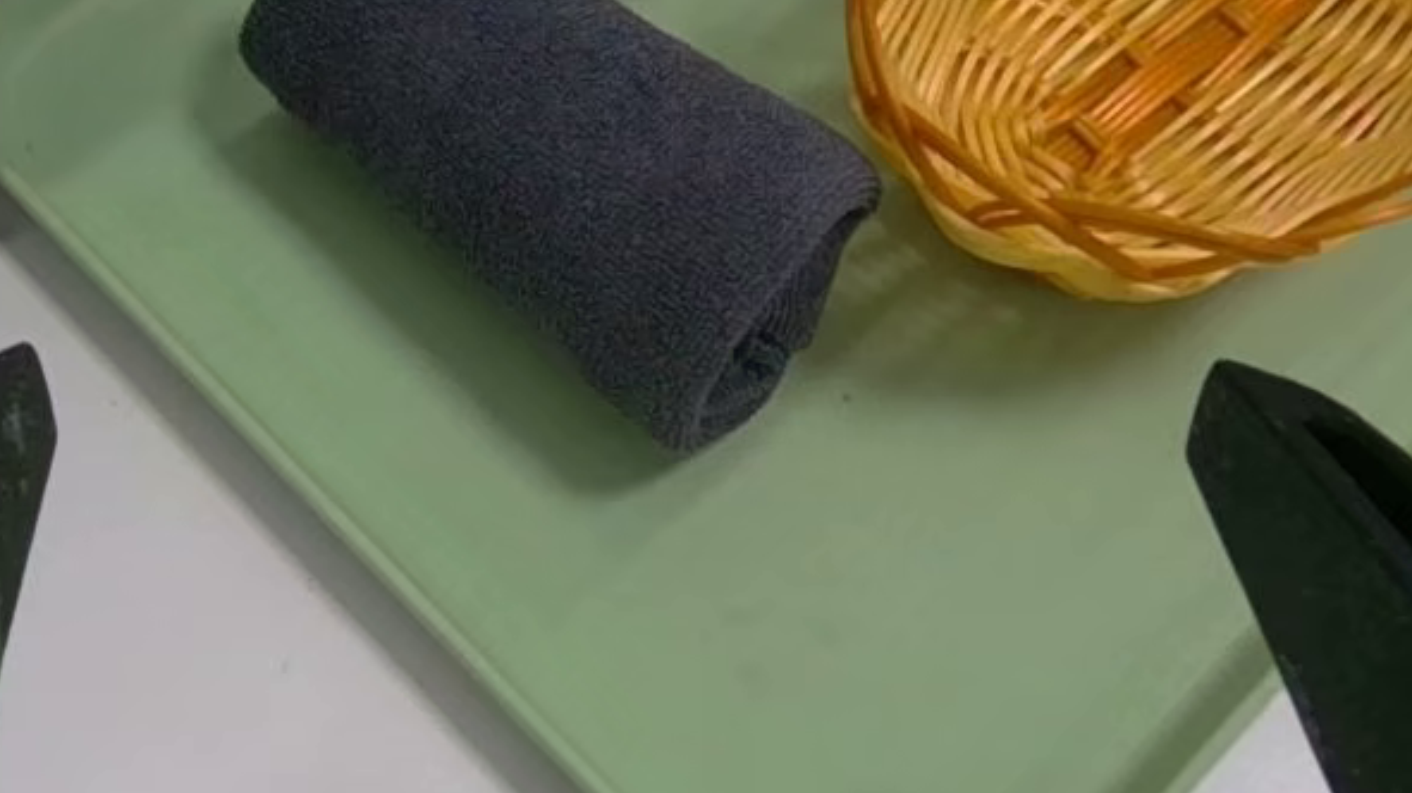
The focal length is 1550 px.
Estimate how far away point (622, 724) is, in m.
0.26
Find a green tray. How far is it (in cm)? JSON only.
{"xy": [866, 643], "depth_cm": 26.5}
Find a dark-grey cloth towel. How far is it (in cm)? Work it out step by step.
Pixel: (643, 197)
Endpoints: (464, 258), (629, 12)
Apparent size = √((629 − 464)² + (258 − 12)²) = 296 px
True size ≈ 5.1 cm
Distance = focal length × true size / apparent size = 1550 × 5.1 / 296 = 26.7 cm
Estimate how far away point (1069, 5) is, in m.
0.30
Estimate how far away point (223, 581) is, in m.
0.27
